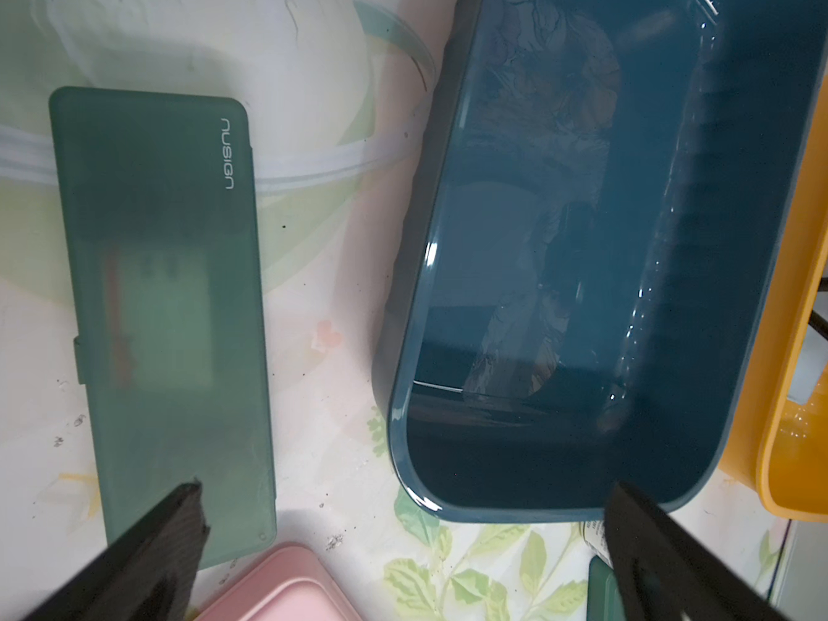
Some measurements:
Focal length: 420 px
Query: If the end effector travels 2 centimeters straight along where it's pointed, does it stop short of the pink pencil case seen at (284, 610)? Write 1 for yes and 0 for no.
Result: 1
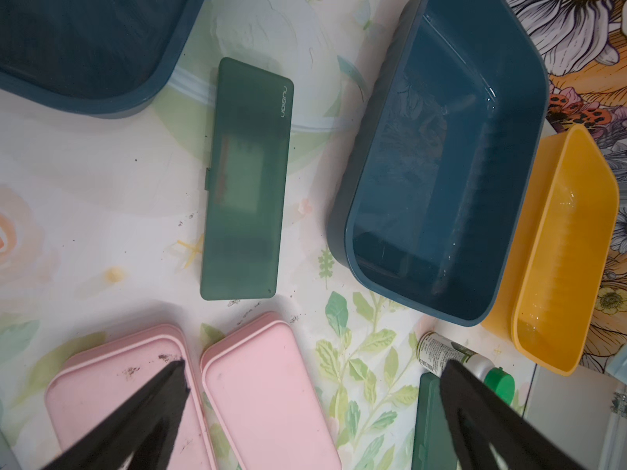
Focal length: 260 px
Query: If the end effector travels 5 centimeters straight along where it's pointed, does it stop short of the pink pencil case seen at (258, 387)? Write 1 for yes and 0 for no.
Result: 1
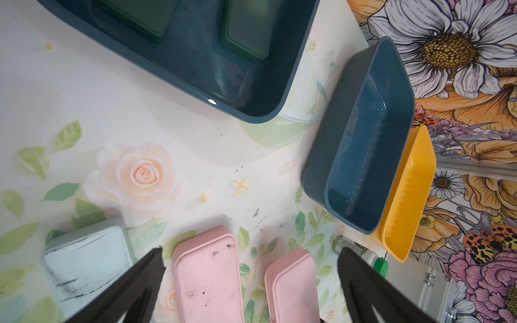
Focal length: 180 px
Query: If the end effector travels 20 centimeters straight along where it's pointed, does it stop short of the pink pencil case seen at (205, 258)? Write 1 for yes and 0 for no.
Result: 0
